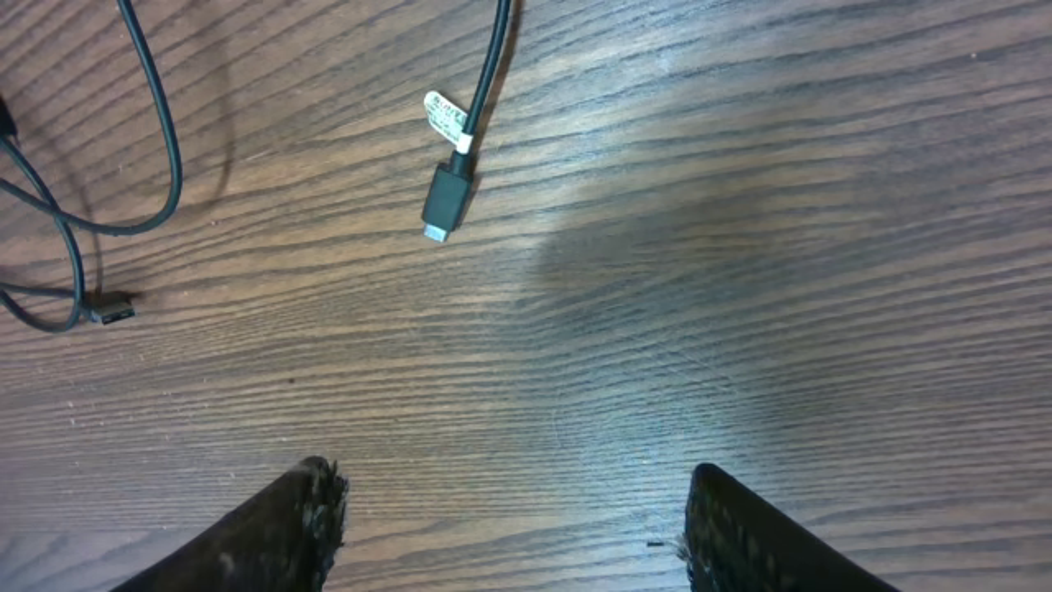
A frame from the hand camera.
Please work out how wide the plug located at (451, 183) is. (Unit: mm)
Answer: about 14 mm
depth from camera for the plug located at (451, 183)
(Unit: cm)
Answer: about 17 cm
